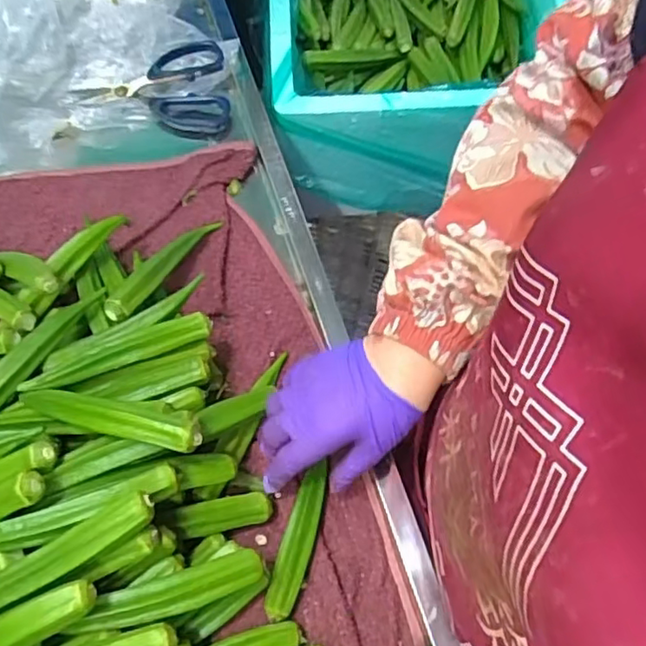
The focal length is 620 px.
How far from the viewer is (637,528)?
0.181 metres

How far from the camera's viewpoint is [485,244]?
367 mm

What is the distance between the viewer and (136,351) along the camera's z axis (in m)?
0.437

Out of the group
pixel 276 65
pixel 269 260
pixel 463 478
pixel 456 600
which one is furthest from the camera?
pixel 276 65

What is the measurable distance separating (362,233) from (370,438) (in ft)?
2.200

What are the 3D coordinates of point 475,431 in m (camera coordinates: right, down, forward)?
(0.070, 0.051, 0.286)

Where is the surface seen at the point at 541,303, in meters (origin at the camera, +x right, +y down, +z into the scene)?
(0.083, -0.007, 0.240)

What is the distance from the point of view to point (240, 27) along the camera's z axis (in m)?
0.852

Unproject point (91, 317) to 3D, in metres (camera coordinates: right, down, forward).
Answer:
(-0.182, -0.002, 0.475)

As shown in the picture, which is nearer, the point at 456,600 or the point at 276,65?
the point at 456,600

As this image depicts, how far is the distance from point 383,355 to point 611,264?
191mm

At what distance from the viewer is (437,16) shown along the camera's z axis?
859 mm

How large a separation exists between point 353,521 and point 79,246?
0.299 meters

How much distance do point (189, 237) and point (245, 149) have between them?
0.391 ft

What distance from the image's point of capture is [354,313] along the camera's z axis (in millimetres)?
1221

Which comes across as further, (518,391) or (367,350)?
(367,350)

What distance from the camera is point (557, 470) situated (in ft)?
0.701

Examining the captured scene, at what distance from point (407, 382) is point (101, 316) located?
0.246 m

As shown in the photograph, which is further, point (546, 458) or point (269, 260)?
point (269, 260)

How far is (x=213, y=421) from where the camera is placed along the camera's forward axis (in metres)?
0.420

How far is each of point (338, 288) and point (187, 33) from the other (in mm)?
602

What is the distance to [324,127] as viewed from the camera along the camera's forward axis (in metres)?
0.672

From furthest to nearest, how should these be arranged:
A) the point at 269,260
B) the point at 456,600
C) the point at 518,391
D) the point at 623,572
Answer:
the point at 269,260
the point at 456,600
the point at 518,391
the point at 623,572
